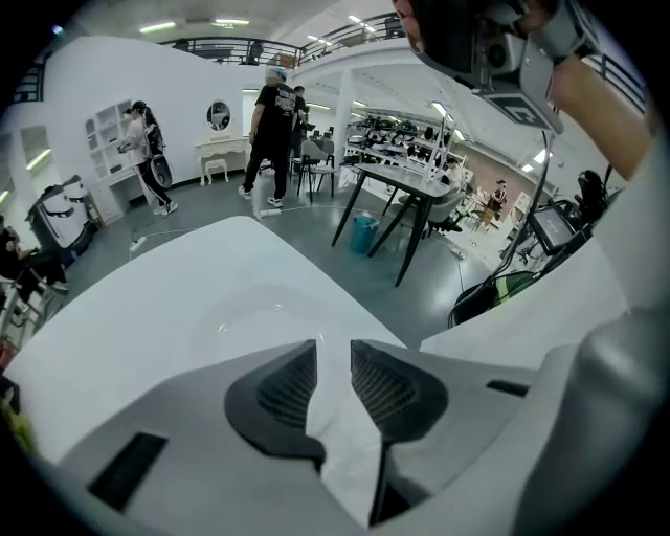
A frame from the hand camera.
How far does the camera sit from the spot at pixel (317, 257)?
approx. 142.1 centimeters

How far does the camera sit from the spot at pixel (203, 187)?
approx. 226.6 centimeters

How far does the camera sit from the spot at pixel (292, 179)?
approx. 294.3 centimeters

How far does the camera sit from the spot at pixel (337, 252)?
approx. 149.5 centimeters

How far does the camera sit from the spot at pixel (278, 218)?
approx. 180.5 centimeters

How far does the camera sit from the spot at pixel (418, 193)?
approx. 86.6 centimeters

